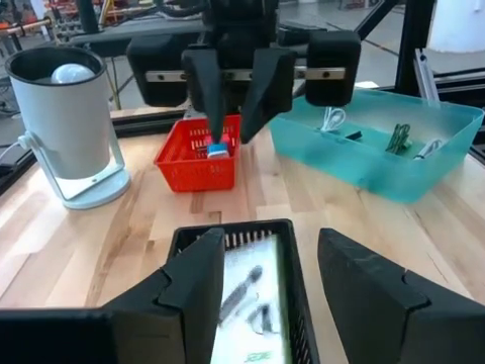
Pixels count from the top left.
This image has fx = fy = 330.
[INFO] the teal bin at (397,176) approach depth from fingertips: 263 millimetres
[INFO] lateral correction for the teal bin at (397,176): right
[INFO] range to the black bin at (245,233) from gripper tips: 201 millimetres
